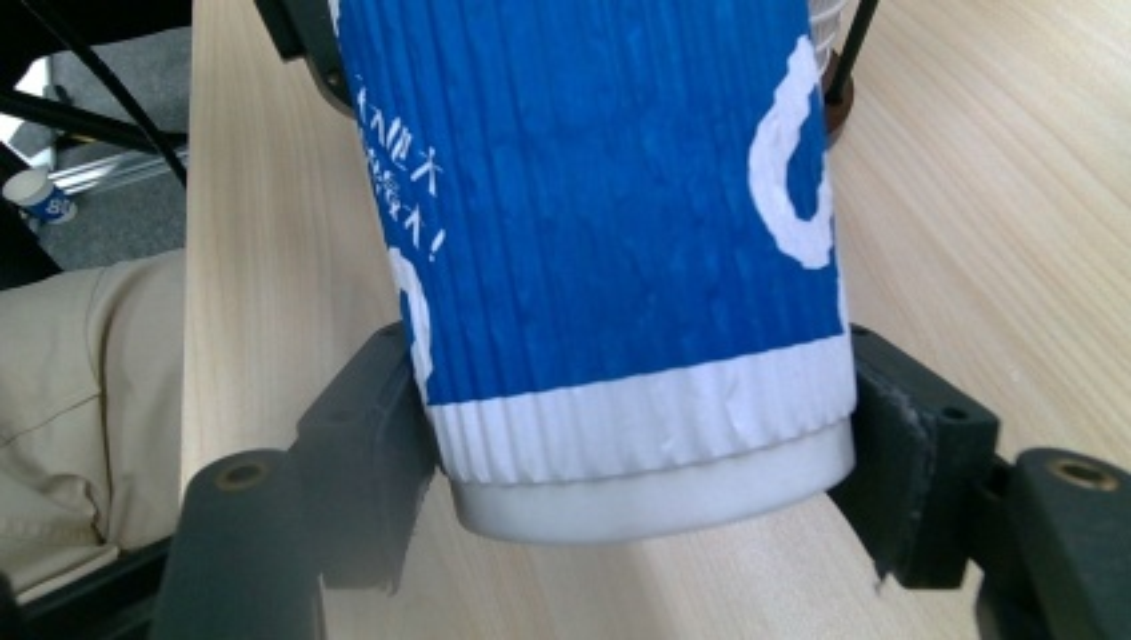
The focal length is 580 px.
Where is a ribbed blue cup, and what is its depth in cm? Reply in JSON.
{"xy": [588, 228], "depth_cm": 6.3}
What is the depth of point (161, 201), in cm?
124.0
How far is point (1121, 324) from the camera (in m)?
0.200
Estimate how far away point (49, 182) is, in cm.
121.4
